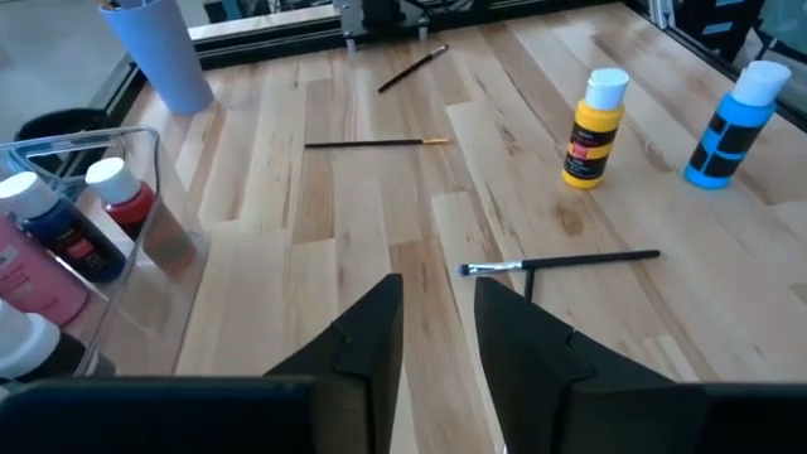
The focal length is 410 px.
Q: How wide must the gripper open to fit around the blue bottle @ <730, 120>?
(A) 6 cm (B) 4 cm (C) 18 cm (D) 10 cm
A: (B)
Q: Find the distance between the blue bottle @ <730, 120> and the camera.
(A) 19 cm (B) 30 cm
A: (B)
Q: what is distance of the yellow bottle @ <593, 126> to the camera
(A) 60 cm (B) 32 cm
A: (B)
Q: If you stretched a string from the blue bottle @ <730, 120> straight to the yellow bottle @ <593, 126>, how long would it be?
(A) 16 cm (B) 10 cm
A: (B)
